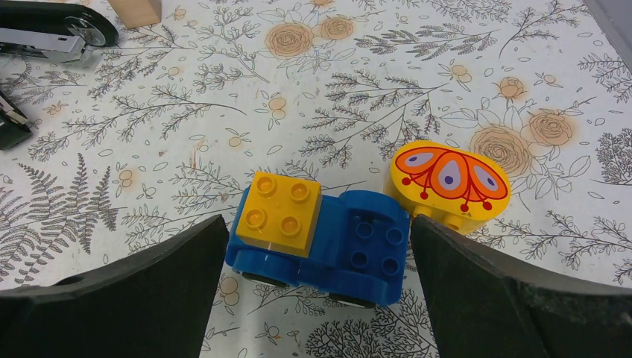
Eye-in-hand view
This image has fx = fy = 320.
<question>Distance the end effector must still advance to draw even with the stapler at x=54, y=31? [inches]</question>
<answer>6.9 in</answer>
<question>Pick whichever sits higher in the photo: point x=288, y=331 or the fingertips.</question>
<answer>the fingertips</answer>
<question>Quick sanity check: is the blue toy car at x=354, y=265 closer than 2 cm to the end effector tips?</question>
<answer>no</answer>
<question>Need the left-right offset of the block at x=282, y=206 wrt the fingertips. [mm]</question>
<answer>left: 16 mm</answer>
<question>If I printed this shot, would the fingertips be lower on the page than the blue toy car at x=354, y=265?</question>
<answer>no</answer>
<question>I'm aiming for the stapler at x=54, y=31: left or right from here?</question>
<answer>left</answer>
